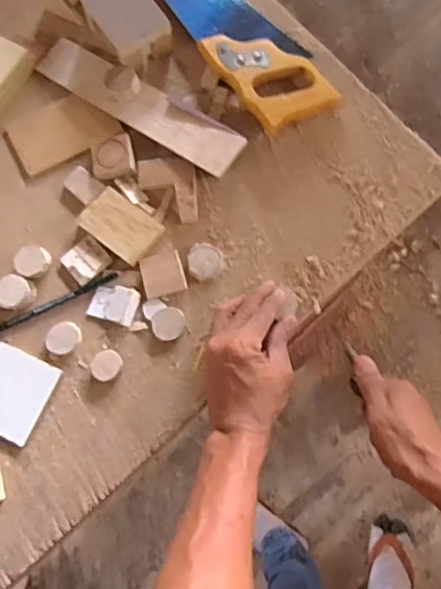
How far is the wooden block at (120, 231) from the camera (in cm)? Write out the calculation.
Opposite edges: (88, 204), (149, 249)
True size ≈ 7.8 cm
Size in the image = √((149 - 88)² + (249 - 204)²) = 76 px
Focal length ≈ 550 px
Depth = focal length · true size / size in the image = 550 · 7.8 / 76 = 56.4 cm
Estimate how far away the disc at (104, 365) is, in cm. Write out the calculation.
Opposite edges: (106, 349), (106, 382)
True size ≈ 3.3 cm
Size in the image = 382 - 349 = 33 px
Depth = focal length · true size / size in the image = 550 · 3.3 / 33 = 55.0 cm
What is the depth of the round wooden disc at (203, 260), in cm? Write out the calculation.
Opposite edges: (204, 242), (204, 282)
True size ≈ 4.1 cm
Size in the image = 282 - 242 = 40 px
Depth = focal length · true size / size in the image = 550 · 4.1 / 40 = 56.4 cm
